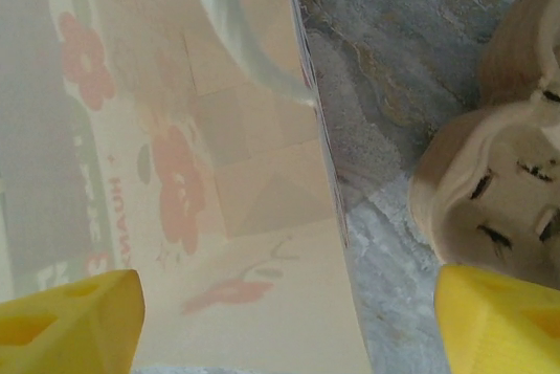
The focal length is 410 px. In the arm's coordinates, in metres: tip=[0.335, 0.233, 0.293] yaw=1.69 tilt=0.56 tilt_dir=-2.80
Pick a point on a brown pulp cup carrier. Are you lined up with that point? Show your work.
Brown pulp cup carrier: at (535, 163)
Going straight down, the gripper lands at: (330, 203)
Offset right in the image ≈ 0.127 m
Offset up in the image ≈ 0.029 m
Image right, in the arm's axes = (cos(yaw), sin(yaw)) = (cos(1.69), sin(1.69)) = (-0.119, 0.993)
Image up, in the arm's axes = (-sin(yaw), cos(yaw)) = (-0.993, -0.119)
Move = offset right * image right + offset up * image up = 0.127 * (-0.119, 0.993) + 0.029 * (-0.993, -0.119) = (-0.044, 0.123) m
Goal = tip + move = (0.335, 0.233) + (-0.044, 0.123) = (0.291, 0.356) m
Distance to move = sqrt((-0.044)^2 + 0.123^2) = 0.131 m
Lined up (within 0.02 m)? 0.131 >= 0.02, so no
